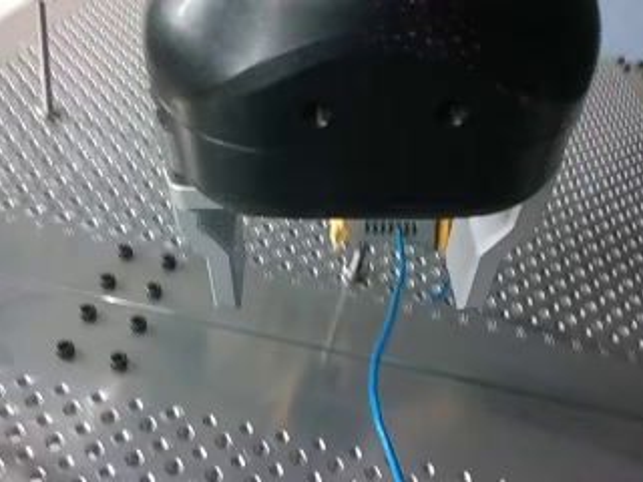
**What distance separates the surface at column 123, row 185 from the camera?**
470mm

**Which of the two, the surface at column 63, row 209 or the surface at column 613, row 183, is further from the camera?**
the surface at column 613, row 183

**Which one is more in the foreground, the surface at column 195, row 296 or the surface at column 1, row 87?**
the surface at column 195, row 296

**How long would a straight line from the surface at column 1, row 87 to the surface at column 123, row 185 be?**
184mm

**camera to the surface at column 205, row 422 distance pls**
324mm

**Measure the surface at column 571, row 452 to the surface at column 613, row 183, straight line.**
364mm

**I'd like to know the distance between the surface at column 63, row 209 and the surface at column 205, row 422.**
205mm

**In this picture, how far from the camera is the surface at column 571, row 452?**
356mm

